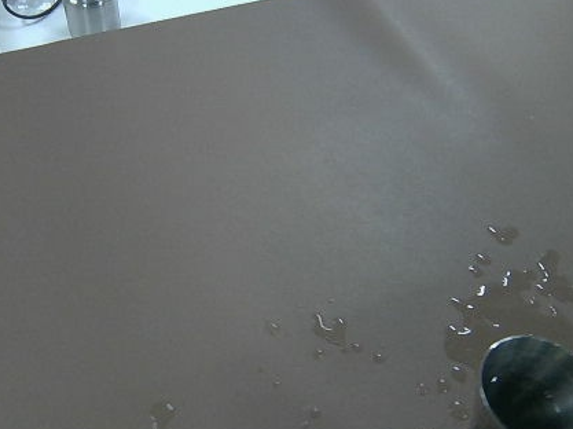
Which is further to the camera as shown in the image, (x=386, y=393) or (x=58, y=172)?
(x=58, y=172)

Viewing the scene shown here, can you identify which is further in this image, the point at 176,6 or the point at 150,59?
the point at 176,6

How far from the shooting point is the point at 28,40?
0.681 metres

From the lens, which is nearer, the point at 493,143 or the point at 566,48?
the point at 493,143

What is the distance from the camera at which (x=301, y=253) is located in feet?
1.377

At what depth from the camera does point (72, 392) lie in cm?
34.7

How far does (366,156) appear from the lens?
0.479 meters

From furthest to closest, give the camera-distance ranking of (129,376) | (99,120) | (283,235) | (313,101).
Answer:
(313,101) → (99,120) → (283,235) → (129,376)

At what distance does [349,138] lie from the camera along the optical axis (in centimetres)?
48.8

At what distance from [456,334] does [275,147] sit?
0.606 ft

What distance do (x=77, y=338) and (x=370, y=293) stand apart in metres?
0.181

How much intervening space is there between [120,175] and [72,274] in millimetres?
85

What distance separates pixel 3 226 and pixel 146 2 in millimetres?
416

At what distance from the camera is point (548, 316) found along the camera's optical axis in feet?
1.342

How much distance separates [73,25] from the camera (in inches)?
26.48

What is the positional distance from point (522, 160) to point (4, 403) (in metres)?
0.391

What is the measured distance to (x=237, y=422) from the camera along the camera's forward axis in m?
0.346

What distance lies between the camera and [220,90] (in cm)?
50.7

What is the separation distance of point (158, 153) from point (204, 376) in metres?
0.175

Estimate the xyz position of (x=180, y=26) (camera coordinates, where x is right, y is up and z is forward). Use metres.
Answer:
(-0.091, 0.161, 0.551)

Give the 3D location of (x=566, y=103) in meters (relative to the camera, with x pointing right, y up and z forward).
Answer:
(0.227, 0.089, 0.534)

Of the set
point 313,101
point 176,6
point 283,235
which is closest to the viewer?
point 283,235

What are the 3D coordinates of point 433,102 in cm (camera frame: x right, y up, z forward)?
(11.7, 8.9, 52.1)
